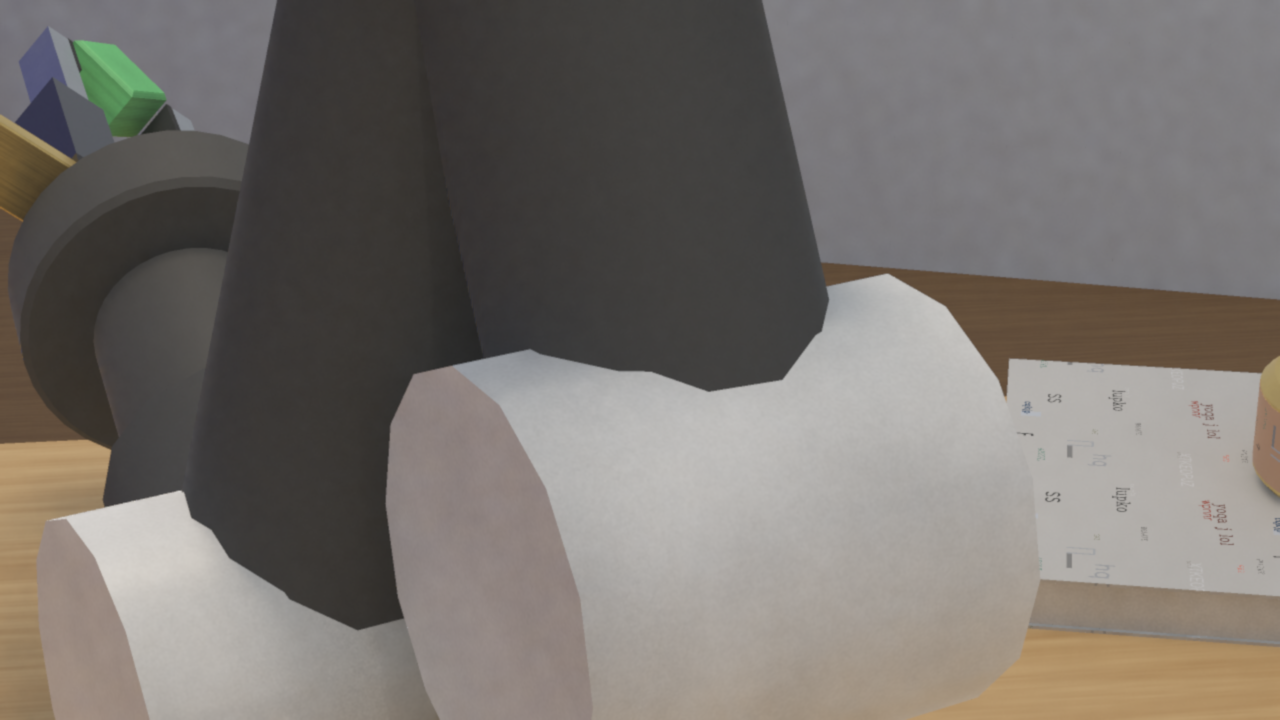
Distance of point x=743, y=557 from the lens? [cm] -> About 40.7 cm
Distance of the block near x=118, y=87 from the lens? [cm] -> About 72.6 cm
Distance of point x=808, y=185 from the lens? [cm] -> About 288.2 cm
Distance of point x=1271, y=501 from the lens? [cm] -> About 76.3 cm
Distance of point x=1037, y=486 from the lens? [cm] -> About 77.3 cm
